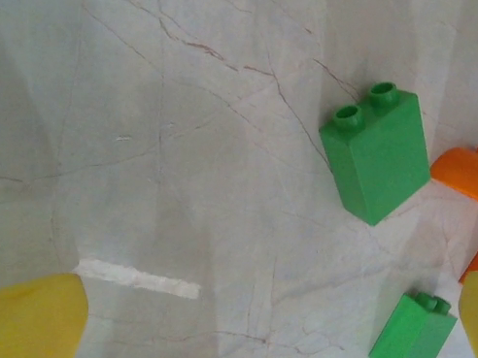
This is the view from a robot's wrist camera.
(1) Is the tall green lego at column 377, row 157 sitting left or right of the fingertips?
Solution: Right.
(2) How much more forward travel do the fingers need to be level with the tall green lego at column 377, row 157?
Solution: ~4.3 cm.
